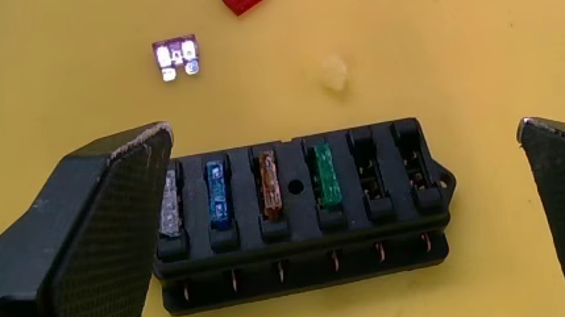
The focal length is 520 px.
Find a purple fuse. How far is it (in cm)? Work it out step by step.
Position in the image: (175, 54)
Edges: (158, 63), (197, 53)
Apparent size = √((197 − 158)² + (63 − 53)²) = 40 px
True size ≈ 1.7 cm
Depth = focal length × true size / apparent size = 520 × 1.7 / 40 = 22.1 cm
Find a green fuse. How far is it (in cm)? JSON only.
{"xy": [331, 192], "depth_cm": 15.3}
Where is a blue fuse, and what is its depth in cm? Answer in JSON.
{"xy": [219, 205], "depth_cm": 15.0}
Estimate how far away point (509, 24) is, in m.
0.23
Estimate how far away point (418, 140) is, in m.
0.17
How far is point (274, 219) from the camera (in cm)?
15.1
